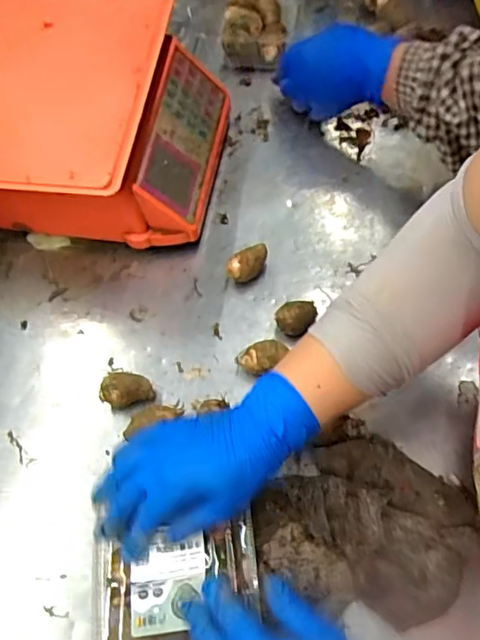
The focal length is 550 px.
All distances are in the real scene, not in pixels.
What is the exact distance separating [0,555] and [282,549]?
0.870 ft

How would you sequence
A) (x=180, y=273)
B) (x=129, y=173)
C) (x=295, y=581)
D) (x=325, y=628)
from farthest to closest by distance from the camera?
(x=180, y=273) → (x=129, y=173) → (x=295, y=581) → (x=325, y=628)

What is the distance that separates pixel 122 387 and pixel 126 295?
12.8 centimetres

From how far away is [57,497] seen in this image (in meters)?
0.522

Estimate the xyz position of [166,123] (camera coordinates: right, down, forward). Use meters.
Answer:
(-0.075, -0.202, 0.635)

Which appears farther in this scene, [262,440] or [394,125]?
[394,125]

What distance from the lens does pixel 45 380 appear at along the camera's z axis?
596 millimetres

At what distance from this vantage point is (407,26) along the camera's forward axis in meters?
0.762

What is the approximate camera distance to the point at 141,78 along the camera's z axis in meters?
0.611

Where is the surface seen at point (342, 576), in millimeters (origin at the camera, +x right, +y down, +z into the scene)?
(86, 216, 429)

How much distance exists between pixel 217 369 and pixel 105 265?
0.187 m

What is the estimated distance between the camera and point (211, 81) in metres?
0.703

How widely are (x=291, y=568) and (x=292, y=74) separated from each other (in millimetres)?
550

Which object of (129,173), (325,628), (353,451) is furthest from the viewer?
(129,173)

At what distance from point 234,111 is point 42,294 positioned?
12.95 inches

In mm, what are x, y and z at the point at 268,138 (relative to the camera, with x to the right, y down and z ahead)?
(40, -217, 722)

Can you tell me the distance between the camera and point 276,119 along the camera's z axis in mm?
732

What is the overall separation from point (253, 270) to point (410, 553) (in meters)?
0.329

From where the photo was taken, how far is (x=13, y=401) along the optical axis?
58.7cm

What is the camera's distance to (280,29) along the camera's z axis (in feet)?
2.554

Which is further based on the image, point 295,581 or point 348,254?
point 348,254

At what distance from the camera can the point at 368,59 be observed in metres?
0.605

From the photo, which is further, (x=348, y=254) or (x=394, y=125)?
(x=394, y=125)
